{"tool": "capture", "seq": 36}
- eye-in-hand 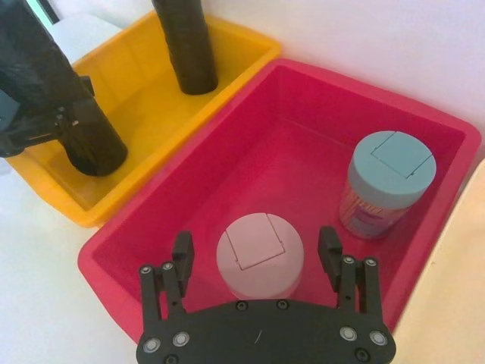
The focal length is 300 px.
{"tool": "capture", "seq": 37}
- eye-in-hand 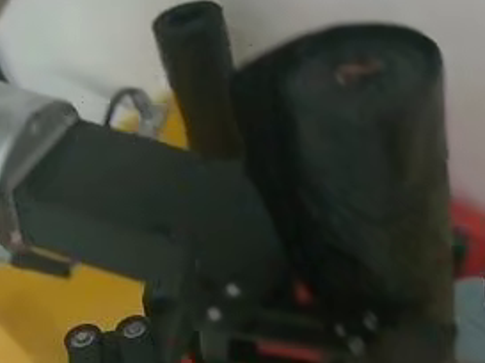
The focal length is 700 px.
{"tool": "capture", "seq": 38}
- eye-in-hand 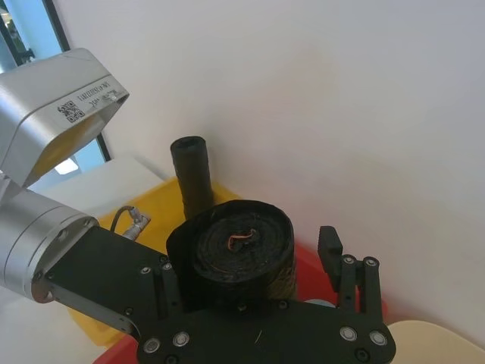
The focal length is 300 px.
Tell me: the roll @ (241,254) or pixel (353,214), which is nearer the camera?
the roll @ (241,254)
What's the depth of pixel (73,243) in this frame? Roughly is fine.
about 0.14 m
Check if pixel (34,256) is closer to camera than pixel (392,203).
yep
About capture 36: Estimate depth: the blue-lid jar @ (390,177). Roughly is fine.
about 0.18 m
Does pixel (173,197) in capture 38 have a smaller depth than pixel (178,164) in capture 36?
nope
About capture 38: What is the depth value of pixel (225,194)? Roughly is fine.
about 0.45 m
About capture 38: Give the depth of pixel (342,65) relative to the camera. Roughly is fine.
about 0.24 m
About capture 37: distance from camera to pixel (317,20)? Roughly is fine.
about 0.43 m
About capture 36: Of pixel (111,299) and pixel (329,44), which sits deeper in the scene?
pixel (329,44)
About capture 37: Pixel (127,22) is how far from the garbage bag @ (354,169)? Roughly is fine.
about 0.47 m
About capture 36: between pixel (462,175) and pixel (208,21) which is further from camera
pixel (208,21)
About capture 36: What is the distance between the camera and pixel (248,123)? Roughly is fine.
about 0.28 m
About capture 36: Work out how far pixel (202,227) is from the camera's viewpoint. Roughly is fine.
about 0.27 m
